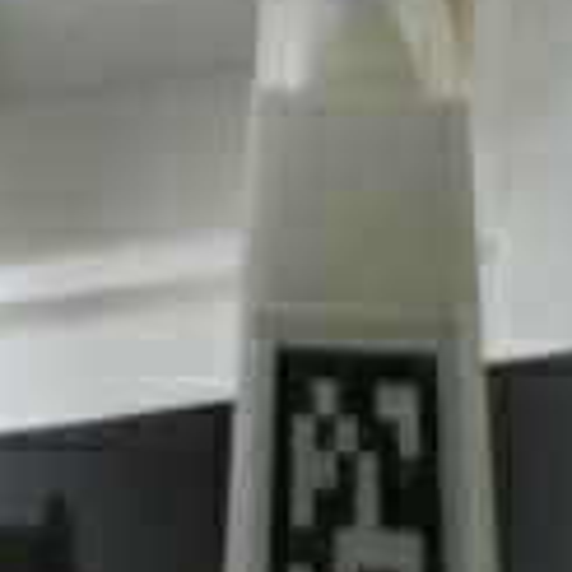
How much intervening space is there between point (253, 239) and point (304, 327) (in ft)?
0.034

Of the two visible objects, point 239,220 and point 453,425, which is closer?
point 453,425

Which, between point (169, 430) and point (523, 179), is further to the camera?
point (169, 430)

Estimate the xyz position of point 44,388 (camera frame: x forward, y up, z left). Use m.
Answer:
(0.161, -0.012, 0.051)

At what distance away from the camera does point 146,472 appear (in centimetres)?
23.4

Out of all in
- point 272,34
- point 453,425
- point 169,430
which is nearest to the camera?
point 453,425

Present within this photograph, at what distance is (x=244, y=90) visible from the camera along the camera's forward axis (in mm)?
154

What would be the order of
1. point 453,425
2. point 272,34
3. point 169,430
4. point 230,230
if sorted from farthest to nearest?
point 169,430 → point 230,230 → point 272,34 → point 453,425

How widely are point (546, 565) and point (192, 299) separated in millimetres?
169

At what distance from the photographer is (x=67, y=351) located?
0.156 m

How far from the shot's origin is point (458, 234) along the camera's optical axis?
0.099 meters

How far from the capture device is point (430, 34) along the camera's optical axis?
0.117 metres

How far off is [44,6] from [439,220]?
3.53 inches

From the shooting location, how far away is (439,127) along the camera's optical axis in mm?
103

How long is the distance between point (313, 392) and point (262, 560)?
0.043 ft

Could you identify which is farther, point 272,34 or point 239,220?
point 239,220

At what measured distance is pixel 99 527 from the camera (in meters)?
0.251

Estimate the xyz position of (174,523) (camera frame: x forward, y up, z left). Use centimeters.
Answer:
(24.8, -4.3, 3.6)

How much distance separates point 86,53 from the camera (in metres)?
0.155

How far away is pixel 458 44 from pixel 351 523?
0.057m

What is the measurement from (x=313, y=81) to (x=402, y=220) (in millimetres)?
22

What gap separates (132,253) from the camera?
145mm

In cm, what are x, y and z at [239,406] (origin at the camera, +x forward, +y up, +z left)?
(9.4, -0.8, 0.6)
